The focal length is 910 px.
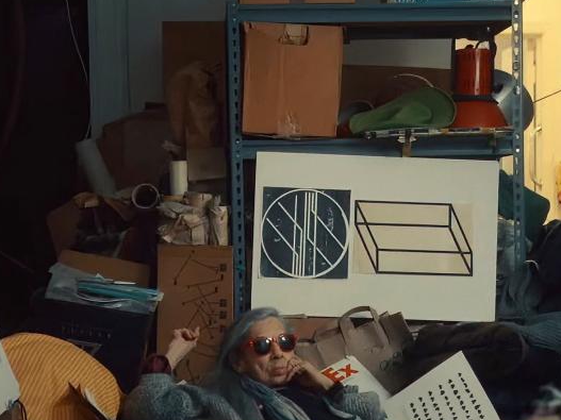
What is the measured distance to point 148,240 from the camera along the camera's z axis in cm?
345

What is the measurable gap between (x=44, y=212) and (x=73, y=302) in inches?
69.0

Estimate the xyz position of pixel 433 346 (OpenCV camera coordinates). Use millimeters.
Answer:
(516, 459, 3034)

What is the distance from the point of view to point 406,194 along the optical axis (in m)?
3.39

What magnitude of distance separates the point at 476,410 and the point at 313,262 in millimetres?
873

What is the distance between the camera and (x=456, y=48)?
160 inches

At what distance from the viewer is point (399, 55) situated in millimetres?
4338

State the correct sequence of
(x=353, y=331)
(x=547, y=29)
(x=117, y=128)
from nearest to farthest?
(x=353, y=331) → (x=117, y=128) → (x=547, y=29)

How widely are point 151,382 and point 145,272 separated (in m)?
0.99

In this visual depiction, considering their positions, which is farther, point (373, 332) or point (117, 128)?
point (117, 128)

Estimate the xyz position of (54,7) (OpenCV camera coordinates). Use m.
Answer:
(-1.13, -1.01, 4.62)

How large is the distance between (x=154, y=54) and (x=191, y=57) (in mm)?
397

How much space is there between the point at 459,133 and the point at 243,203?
829 millimetres

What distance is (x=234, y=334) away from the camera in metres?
2.53

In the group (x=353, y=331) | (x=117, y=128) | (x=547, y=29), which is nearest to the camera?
(x=353, y=331)

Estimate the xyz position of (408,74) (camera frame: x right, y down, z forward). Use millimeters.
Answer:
(532, -562, 3784)

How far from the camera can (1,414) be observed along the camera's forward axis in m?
2.03

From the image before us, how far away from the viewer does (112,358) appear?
307cm

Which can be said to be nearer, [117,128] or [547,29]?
[117,128]

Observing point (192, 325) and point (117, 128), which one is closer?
point (192, 325)

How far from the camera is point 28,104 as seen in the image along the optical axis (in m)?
4.71

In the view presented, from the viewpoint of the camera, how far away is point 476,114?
338 centimetres

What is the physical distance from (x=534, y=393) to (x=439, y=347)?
34 centimetres
